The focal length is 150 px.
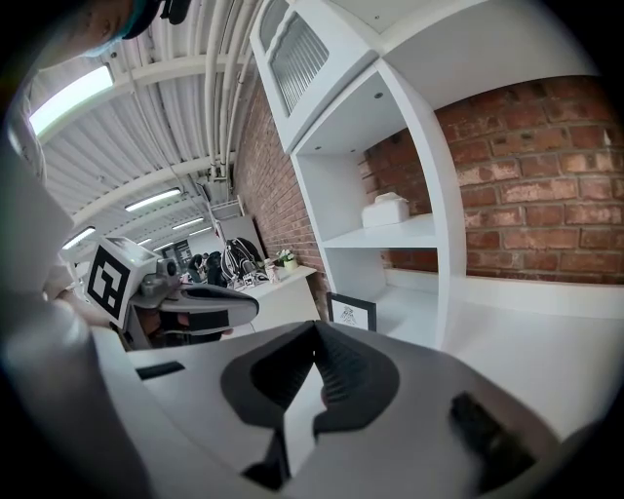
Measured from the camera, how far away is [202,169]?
2205mm

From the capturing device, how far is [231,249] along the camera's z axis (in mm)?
1205

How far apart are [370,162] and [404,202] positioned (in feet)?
0.883

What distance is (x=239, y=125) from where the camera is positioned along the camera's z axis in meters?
1.393

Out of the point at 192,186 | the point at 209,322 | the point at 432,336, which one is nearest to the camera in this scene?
the point at 209,322

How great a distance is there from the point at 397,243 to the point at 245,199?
289.3cm

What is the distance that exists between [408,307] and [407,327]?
79mm

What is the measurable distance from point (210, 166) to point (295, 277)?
9.487 ft

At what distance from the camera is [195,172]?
2.462m

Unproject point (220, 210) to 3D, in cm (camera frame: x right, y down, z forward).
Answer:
(-194.7, -83.3, 263.2)

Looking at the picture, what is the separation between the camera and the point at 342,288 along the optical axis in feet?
1.318

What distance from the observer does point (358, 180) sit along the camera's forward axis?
43.1 cm

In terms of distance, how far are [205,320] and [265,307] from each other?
2.811 feet

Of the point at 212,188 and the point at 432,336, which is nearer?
the point at 432,336

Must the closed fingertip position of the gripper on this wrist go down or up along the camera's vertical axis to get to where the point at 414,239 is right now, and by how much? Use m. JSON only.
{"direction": "up", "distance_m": 0.068}

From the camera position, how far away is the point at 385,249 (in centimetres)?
56.8

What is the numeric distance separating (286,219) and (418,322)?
1.202 m

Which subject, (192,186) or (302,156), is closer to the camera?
(302,156)

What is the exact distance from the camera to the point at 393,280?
48.5cm

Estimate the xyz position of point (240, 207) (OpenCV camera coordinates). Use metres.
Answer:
(-1.584, -0.912, 2.796)

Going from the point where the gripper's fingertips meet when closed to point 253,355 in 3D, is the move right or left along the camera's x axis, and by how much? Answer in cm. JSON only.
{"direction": "left", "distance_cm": 2.0}

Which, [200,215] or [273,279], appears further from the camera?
[200,215]

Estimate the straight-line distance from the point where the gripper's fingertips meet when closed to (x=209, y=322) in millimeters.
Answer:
106

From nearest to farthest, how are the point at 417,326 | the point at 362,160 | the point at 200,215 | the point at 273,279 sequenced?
the point at 417,326 → the point at 362,160 → the point at 273,279 → the point at 200,215

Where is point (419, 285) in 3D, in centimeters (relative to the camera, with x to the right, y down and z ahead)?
(32.8, 10.9, 40.3)

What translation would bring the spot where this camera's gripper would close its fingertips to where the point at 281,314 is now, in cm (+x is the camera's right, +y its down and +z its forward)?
(-23.4, 38.6, 84.4)

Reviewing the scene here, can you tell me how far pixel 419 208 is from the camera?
40.1cm
